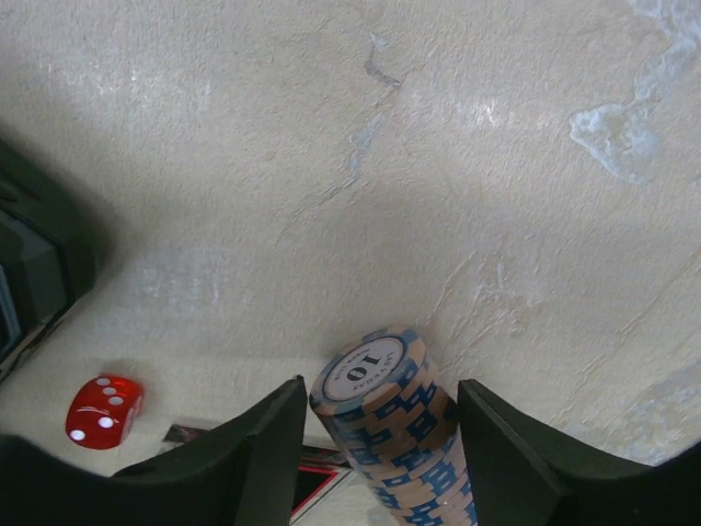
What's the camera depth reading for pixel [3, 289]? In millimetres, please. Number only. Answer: 107
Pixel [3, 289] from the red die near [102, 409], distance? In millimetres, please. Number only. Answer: 67
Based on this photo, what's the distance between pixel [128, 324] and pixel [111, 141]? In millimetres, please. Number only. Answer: 60
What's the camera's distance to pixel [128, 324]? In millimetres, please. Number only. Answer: 166
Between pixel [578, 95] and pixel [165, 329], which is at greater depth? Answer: pixel [165, 329]
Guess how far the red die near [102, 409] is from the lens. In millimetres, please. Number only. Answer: 159
